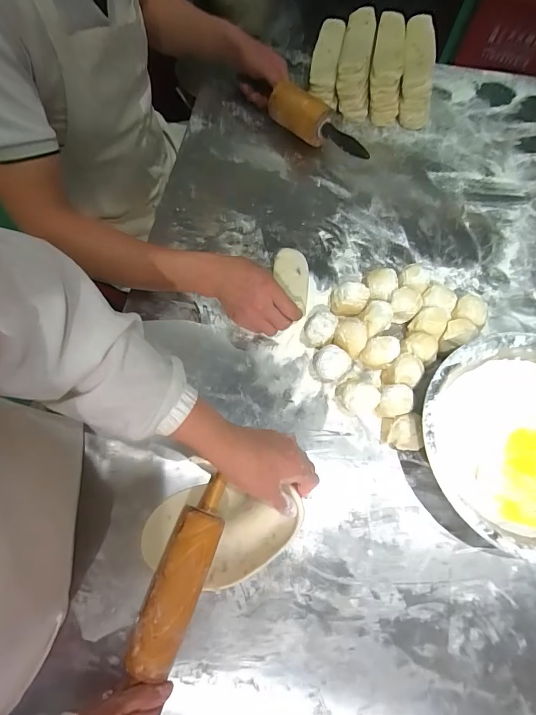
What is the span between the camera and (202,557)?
0.433 metres

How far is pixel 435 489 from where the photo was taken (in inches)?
20.65

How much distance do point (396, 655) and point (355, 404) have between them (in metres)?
0.311

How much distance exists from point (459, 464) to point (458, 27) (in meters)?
1.892

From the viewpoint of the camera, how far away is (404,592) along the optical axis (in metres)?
0.487

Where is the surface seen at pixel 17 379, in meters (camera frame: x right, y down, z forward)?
(-0.194, 0.017, 0.288)

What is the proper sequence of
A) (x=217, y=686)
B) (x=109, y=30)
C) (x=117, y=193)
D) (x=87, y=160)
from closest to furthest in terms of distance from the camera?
(x=217, y=686) < (x=109, y=30) < (x=87, y=160) < (x=117, y=193)

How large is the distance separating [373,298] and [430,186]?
302 millimetres

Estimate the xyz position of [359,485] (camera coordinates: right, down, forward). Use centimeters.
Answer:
(12.9, 18.0, 52.6)

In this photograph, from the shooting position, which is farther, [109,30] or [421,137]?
[421,137]

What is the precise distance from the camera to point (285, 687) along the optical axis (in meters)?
0.454

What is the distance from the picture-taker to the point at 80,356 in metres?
0.310

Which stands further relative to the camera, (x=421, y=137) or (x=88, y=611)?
(x=421, y=137)

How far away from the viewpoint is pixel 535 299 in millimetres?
630

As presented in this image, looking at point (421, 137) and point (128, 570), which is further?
point (421, 137)

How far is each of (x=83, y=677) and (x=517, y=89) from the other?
1.263 m

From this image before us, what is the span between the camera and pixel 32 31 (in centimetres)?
48.1

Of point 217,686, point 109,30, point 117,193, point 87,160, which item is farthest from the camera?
point 117,193

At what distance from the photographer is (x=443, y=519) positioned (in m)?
0.511

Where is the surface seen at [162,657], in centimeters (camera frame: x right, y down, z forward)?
(-11.2, 31.8, 39.7)

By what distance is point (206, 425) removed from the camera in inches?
15.13

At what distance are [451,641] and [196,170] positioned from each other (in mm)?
834

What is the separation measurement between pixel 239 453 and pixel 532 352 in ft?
1.433
